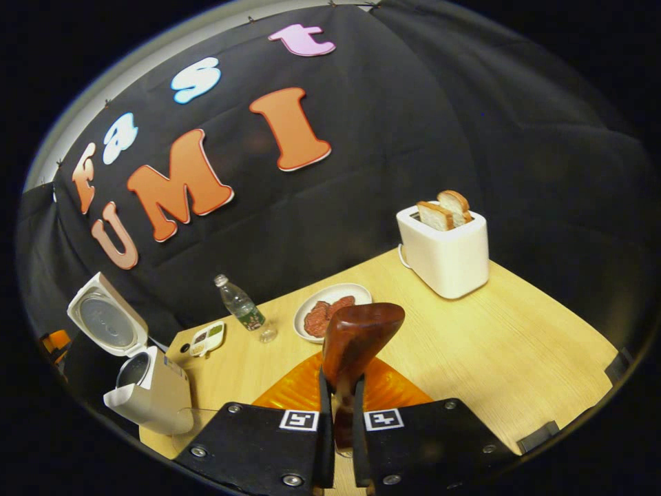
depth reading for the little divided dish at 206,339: 57.5 centimeters
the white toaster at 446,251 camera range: 32.4 centimeters
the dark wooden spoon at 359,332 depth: 7.5 centimeters
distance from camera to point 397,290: 48.0 centimeters
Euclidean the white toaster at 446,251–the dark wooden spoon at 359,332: 30.8 centimeters
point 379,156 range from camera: 56.8 centimeters
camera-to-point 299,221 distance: 62.4 centimeters
